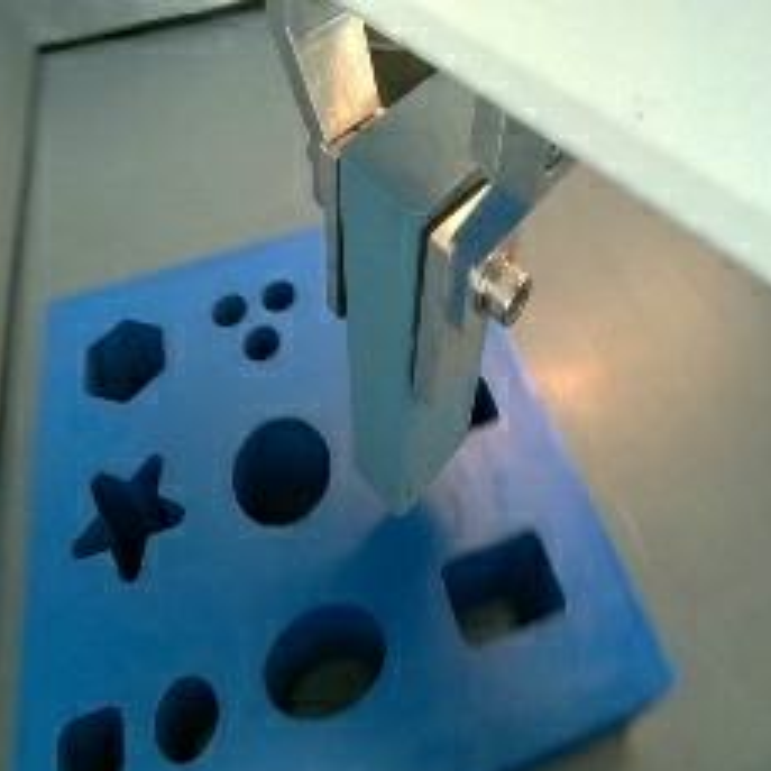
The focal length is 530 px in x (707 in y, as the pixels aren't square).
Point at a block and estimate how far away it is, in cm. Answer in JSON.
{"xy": [233, 648], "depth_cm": 19.6}
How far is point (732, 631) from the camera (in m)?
0.246
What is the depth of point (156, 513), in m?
0.241
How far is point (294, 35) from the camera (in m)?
0.115
